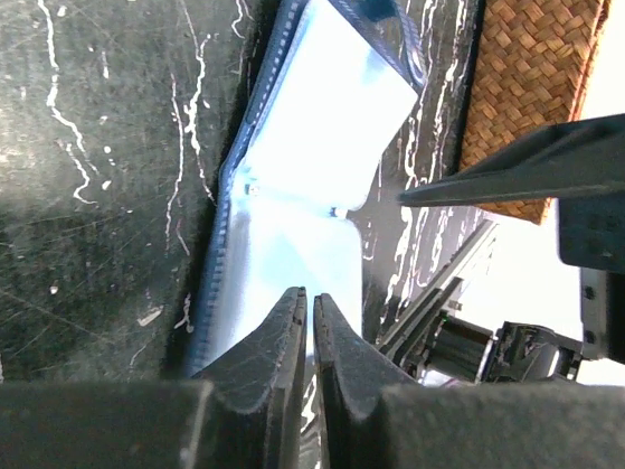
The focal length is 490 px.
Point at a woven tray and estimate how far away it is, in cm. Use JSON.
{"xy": [546, 1], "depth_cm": 33.7}
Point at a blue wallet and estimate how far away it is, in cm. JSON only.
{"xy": [335, 93], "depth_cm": 18.6}
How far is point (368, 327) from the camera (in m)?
0.35
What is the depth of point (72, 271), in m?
0.12
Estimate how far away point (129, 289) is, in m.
0.14
